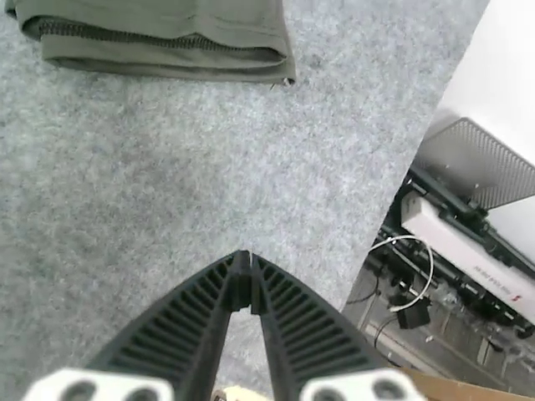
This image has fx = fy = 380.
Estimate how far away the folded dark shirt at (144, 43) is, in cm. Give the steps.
Physical span ≈ 14.0 cm
Edges: (40, 43), (289, 43)
Span in the image = 289 - 40 = 249 px
Depth = focal length × physical span / span in the image = 380 × 14.0 / 249 = 21.4 cm
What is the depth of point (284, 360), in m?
0.085
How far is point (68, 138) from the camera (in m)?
0.204
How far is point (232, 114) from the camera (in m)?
0.234
